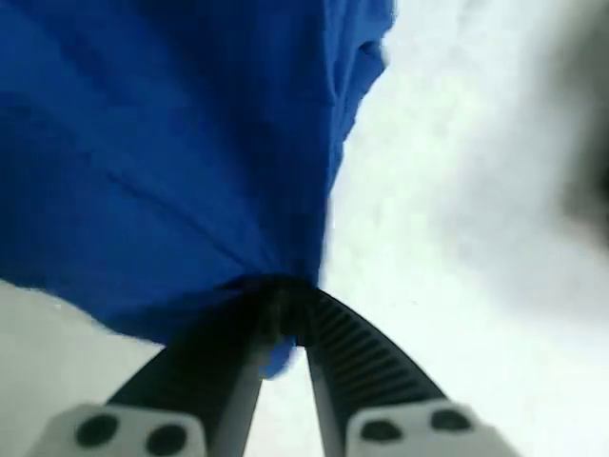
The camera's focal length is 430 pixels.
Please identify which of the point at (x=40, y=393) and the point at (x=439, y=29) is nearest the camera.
the point at (x=439, y=29)
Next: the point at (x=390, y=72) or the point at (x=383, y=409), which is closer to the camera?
the point at (x=383, y=409)
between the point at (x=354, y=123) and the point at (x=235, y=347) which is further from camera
the point at (x=354, y=123)
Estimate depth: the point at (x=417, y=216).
about 5.5 inches
